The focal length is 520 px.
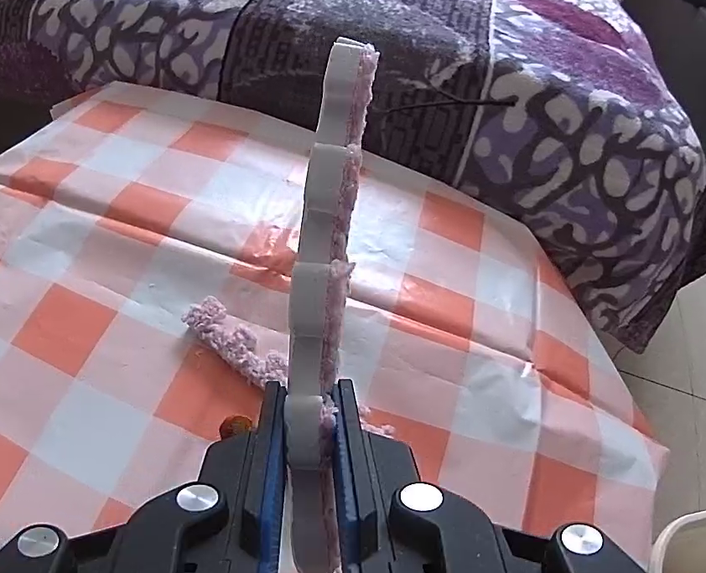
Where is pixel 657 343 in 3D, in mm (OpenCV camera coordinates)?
(514, 98, 756)

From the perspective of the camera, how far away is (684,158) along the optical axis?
1.494ft

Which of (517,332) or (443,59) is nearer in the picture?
(517,332)

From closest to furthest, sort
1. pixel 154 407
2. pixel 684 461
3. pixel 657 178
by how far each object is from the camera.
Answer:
pixel 154 407 < pixel 657 178 < pixel 684 461

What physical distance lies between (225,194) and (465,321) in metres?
0.207

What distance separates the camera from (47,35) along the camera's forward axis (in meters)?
0.502

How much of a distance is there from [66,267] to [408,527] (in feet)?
1.102

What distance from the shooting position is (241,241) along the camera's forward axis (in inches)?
14.22

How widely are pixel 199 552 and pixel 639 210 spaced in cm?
51.1

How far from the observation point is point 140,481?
25.4 centimetres

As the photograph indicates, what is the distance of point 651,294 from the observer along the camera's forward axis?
0.506m

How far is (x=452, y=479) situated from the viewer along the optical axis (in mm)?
288

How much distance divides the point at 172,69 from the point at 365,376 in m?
0.399

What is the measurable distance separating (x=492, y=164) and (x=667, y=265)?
224 millimetres

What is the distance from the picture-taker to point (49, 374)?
27.8cm

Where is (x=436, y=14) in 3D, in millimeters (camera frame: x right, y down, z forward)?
(98, -302, 516)

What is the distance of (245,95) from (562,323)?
0.376 meters

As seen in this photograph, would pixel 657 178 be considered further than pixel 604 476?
Yes

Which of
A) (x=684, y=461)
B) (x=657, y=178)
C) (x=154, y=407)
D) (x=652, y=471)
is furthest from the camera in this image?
(x=684, y=461)

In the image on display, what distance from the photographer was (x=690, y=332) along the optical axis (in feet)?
2.589

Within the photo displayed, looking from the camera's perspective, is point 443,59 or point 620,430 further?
point 443,59

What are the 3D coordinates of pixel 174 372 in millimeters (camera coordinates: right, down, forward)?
(-108, 53, 300)

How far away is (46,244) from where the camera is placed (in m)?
0.336
